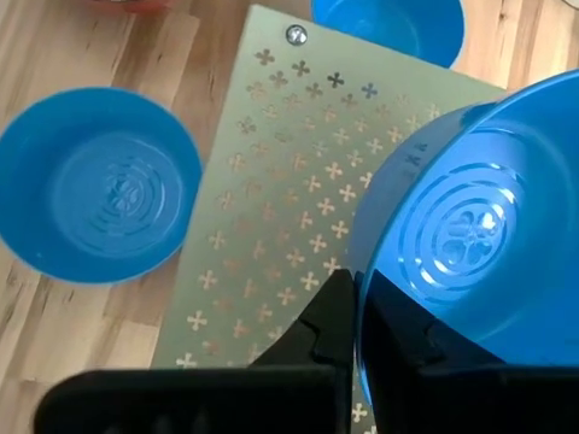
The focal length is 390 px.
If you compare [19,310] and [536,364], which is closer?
[536,364]

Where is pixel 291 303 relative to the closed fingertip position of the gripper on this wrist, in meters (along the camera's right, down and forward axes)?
(-0.018, 0.016, 0.050)

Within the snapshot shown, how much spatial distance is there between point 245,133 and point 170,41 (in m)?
0.185

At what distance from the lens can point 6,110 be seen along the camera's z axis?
0.282 m

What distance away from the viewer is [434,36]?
30.2cm

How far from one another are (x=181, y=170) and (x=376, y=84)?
162 millimetres

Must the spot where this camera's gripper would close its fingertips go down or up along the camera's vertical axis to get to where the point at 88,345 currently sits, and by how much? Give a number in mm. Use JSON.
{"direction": "down", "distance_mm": 67}

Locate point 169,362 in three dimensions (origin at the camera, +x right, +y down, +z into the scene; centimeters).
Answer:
(-4.4, 5.4, 15.0)

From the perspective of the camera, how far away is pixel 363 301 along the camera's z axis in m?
0.085

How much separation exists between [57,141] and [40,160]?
0.016m

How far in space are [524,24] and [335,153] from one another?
0.302m

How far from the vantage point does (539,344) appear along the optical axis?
13.0cm

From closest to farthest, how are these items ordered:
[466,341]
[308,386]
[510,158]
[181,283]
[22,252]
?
1. [308,386]
2. [466,341]
3. [510,158]
4. [181,283]
5. [22,252]

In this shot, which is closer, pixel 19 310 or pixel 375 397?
pixel 375 397

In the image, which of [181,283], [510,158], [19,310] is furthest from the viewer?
[19,310]

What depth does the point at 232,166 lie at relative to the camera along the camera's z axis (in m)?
0.161

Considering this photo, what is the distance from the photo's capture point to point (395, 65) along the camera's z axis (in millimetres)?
176

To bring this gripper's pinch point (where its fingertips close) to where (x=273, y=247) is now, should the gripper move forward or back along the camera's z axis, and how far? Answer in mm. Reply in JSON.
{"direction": "forward", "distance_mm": 52}

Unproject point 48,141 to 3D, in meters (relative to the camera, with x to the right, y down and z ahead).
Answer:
(-0.151, -0.048, 0.259)

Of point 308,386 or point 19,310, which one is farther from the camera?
point 19,310

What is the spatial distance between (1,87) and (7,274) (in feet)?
0.418

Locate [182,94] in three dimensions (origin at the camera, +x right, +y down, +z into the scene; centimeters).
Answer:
(-7.9, -9.1, 30.0)

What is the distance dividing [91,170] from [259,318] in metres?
0.190

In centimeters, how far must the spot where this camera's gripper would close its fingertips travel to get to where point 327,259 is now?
5.4

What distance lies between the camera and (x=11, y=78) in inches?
11.24

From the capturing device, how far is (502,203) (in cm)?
13.1

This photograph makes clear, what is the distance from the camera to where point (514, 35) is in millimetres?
340
